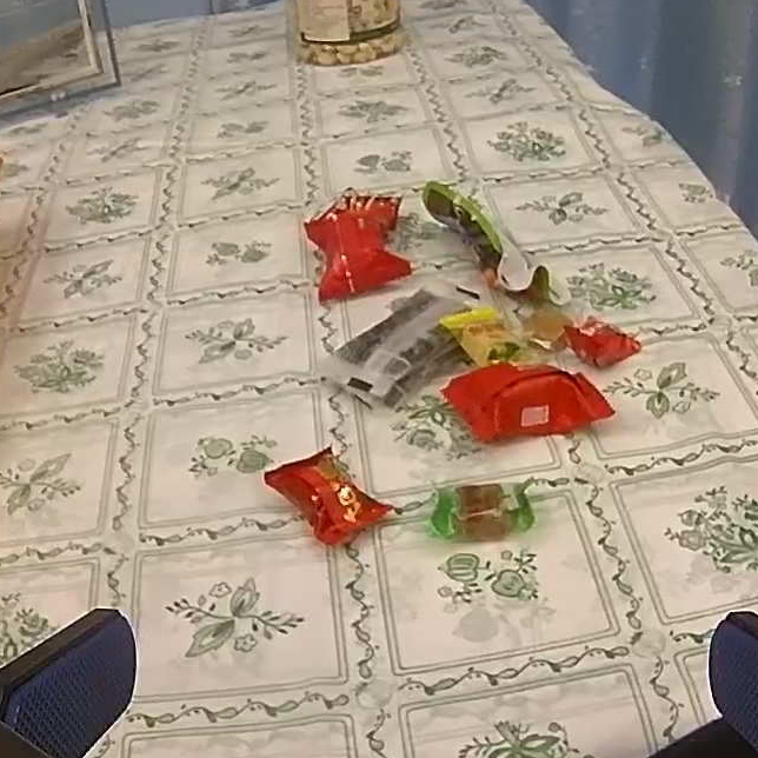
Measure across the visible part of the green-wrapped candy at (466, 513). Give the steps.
Real size ≈ 4.3 cm
Edge pixels: (426, 517), (532, 508)
Size in pixels = √((532 − 426)² + (517 − 508)²) = 106 px
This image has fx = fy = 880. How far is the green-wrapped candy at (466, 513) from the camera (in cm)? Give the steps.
Depth = focal length × real size ÷ size in pixels = 880 × 4.3 ÷ 106 = 35.7 cm
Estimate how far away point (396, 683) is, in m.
0.309
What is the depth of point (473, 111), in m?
0.647
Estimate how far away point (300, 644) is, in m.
0.324
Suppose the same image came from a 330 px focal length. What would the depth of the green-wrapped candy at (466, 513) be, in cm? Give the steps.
Depth = focal length × real size ÷ size in pixels = 330 × 4.3 ÷ 106 = 13.4 cm
